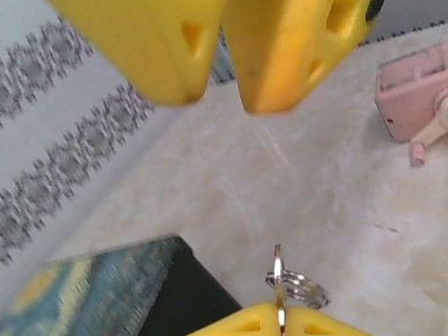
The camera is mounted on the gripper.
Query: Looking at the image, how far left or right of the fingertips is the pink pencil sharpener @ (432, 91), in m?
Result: 0.120 meters right
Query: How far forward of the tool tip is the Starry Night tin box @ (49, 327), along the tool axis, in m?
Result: ~0.149 meters
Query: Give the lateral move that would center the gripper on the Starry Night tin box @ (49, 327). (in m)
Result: 0.161 meters left
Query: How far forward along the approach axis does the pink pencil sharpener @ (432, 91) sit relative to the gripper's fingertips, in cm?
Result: ~27.7 centimeters
